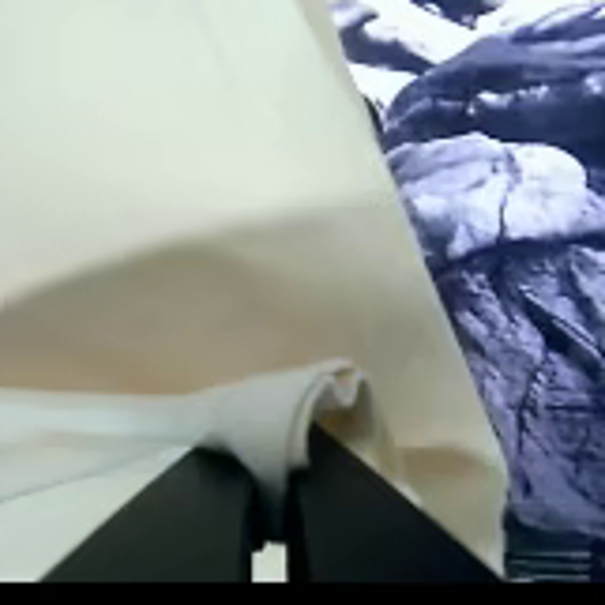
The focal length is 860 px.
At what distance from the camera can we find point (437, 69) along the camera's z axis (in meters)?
0.18

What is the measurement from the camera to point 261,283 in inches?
8.06

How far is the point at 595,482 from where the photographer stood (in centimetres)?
21.5

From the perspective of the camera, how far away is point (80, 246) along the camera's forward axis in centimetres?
20.7

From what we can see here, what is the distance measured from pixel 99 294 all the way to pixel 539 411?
0.11 meters

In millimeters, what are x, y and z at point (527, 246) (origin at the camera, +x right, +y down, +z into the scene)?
(49, -12, 193)

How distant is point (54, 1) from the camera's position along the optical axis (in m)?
0.19

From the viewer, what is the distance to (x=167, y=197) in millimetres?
202

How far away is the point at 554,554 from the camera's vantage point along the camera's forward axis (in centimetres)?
22.8

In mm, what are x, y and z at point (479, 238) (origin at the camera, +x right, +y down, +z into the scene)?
(39, -14, 195)

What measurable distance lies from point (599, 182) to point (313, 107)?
6.2cm

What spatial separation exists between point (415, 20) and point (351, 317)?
6.8cm

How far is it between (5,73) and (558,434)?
15.6 centimetres

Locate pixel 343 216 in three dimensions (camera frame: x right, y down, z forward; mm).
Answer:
(9, -20, 198)

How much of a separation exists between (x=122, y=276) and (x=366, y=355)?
0.06 metres

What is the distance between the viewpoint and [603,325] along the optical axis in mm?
197

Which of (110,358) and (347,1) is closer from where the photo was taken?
(347,1)

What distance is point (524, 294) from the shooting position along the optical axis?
0.20 m
